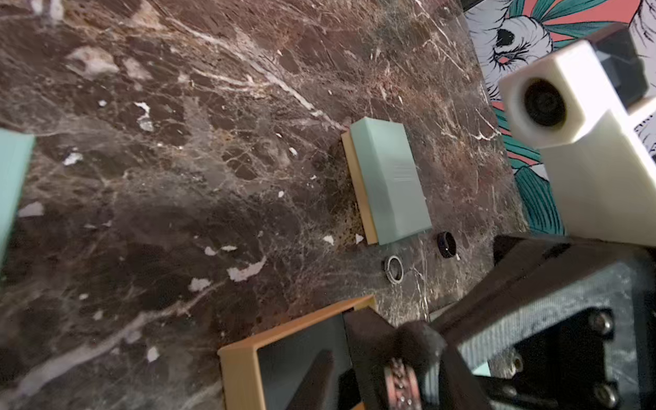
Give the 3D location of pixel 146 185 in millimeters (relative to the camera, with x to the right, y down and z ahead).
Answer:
(-71, -8, 157)

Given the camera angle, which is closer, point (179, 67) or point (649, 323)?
point (649, 323)

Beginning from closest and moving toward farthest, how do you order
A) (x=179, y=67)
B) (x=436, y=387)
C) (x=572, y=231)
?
1. (x=436, y=387)
2. (x=572, y=231)
3. (x=179, y=67)

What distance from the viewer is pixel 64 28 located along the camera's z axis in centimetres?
15.0

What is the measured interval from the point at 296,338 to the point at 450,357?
93 millimetres

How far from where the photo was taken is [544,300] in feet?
0.35

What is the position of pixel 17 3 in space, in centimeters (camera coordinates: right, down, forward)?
(-11.0, -6.9, 14.1)

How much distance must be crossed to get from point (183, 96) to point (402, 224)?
0.14 meters

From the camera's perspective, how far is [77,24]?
0.502 ft

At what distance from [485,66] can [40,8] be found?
0.73 meters

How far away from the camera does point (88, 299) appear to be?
137mm

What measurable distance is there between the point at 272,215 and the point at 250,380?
0.07 metres

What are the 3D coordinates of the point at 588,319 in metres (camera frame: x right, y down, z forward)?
(0.088, 0.037, 0.111)

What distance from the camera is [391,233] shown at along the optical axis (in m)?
0.23

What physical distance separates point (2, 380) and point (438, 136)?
0.36 metres

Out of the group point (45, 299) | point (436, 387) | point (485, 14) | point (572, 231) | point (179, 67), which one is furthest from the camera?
point (485, 14)

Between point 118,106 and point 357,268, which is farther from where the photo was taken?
point 357,268

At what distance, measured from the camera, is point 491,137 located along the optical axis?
1.806 feet

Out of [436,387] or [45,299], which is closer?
[436,387]

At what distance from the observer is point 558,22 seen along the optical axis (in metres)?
0.59

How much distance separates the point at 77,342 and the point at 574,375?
16.6cm

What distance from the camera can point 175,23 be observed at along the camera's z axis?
18.4cm

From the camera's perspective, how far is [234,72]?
7.98 inches
